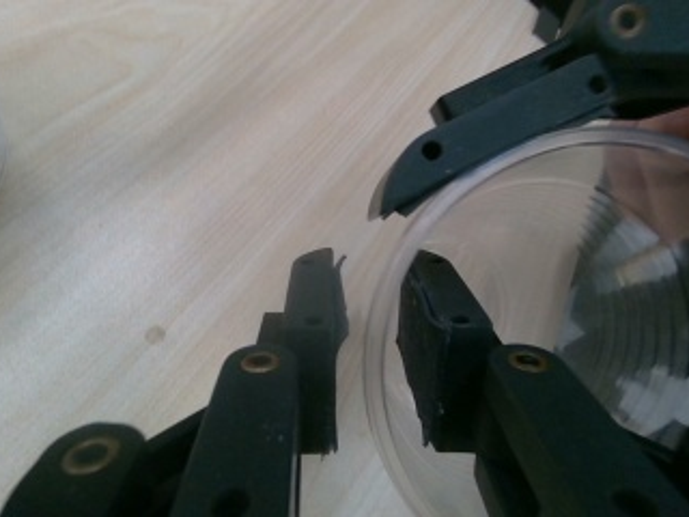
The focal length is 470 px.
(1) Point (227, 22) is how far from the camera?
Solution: 22.3 cm
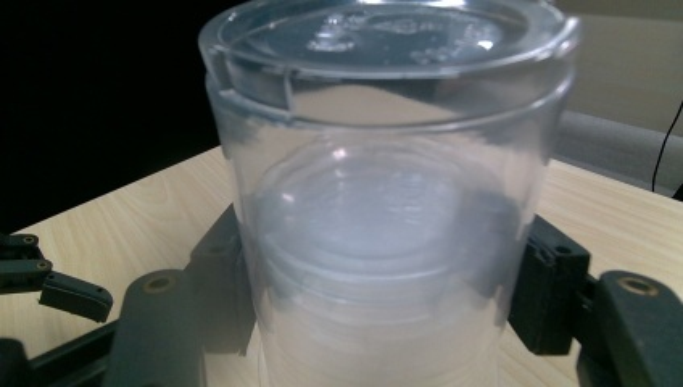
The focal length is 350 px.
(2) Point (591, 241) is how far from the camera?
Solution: 29.2 cm
